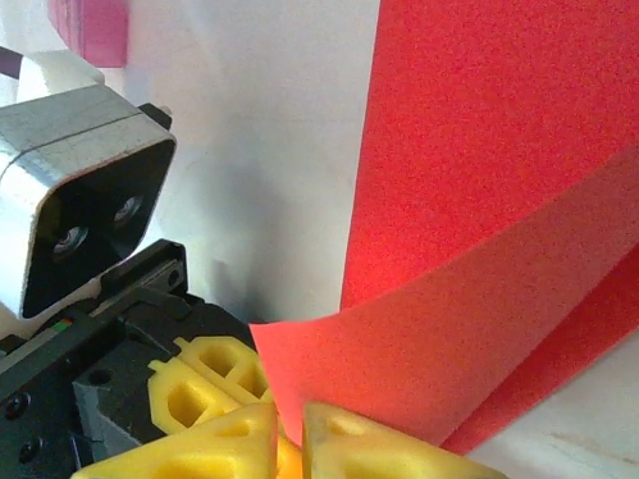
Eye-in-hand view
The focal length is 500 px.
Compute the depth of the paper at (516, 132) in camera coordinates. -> About 9.2 centimeters
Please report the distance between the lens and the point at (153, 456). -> About 6.9 centimeters
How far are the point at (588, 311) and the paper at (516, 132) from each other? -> About 3.3 centimeters
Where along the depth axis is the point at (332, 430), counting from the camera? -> About 7.9 centimeters
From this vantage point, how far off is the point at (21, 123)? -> About 9.2 centimeters
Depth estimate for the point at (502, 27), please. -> About 9.1 centimeters
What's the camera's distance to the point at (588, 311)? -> About 8.4 centimeters
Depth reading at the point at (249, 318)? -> About 18.6 centimeters
